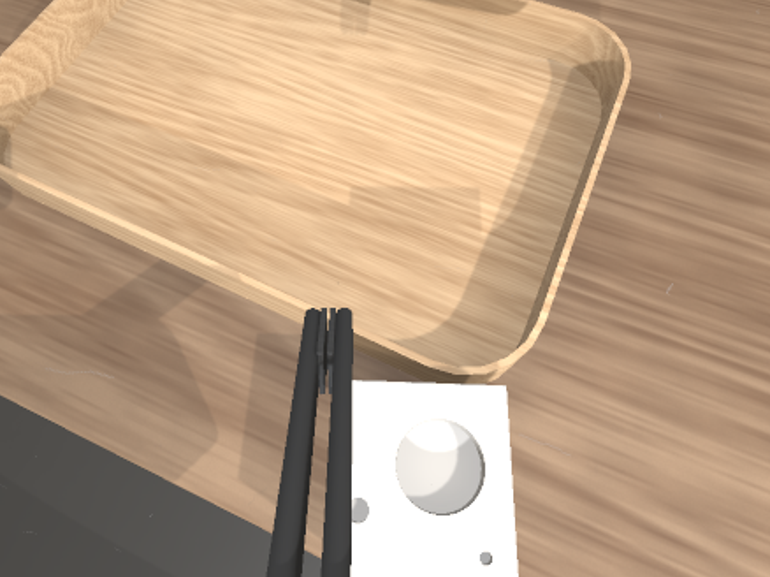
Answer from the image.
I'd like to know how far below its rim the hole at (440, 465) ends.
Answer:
1.1cm
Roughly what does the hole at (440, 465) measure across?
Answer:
3.3cm
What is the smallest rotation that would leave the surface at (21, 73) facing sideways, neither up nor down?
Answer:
0°
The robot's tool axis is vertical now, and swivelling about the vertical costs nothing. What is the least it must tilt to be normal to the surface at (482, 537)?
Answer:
0°
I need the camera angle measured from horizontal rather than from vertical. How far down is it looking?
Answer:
71°
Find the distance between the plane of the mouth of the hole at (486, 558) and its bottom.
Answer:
0.5cm
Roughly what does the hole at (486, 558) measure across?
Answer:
0.4cm
